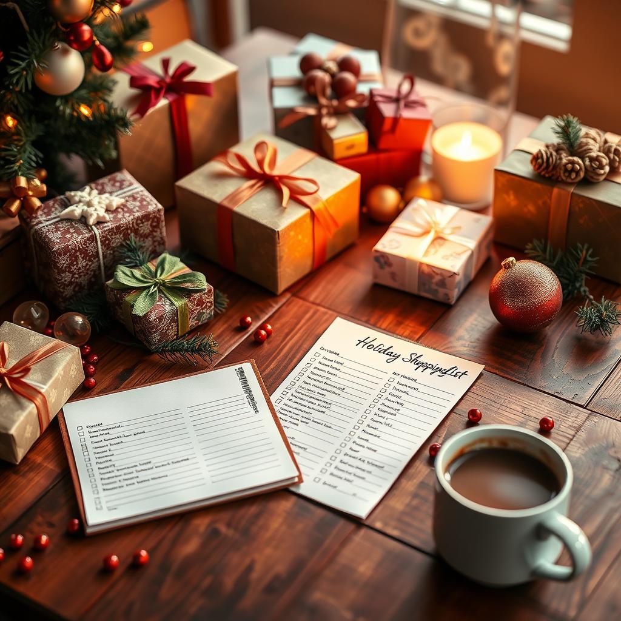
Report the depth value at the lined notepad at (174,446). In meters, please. 0.911 meters
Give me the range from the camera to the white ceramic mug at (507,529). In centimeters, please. 78.6 centimeters
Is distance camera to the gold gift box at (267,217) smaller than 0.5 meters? Nope
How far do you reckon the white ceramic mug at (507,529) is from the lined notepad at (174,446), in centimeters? 25.0 centimeters
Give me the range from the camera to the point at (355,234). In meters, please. 1.092 meters
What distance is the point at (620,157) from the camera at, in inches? 40.4 inches
